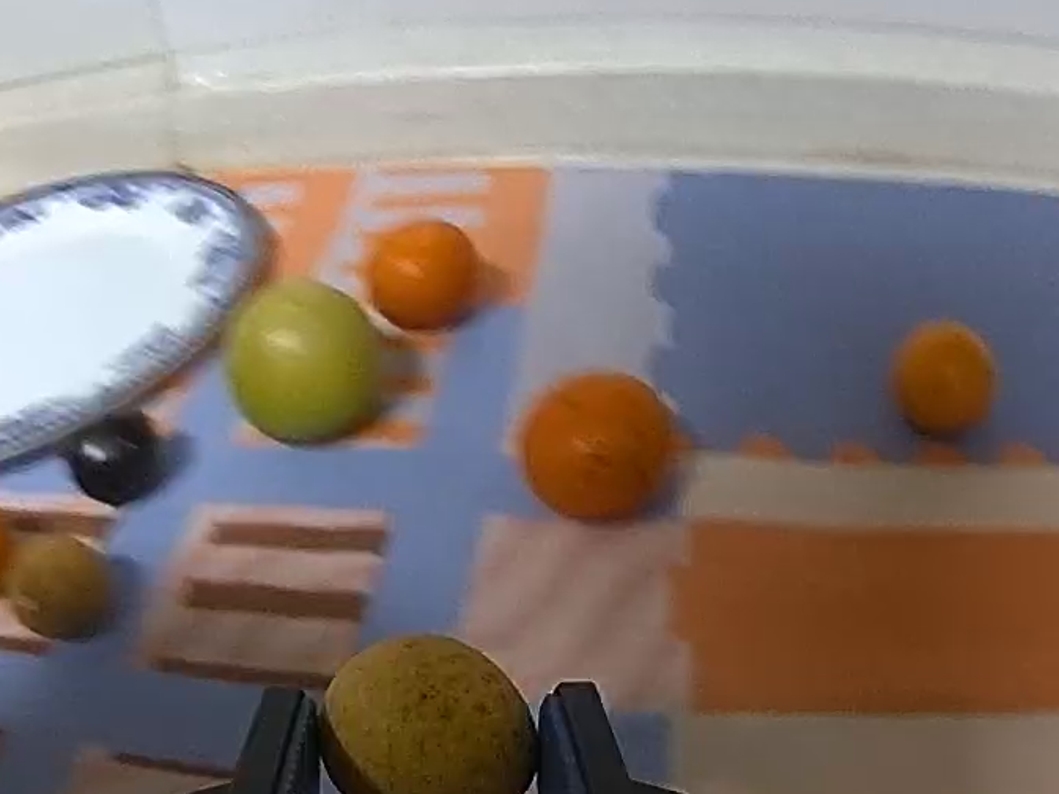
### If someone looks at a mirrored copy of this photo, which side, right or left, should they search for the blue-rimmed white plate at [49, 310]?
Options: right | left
right

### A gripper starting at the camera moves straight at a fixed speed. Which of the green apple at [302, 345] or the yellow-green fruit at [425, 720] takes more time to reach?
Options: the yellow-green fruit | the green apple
the green apple

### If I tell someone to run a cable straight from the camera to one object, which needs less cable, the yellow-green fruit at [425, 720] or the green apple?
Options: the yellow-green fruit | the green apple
the yellow-green fruit

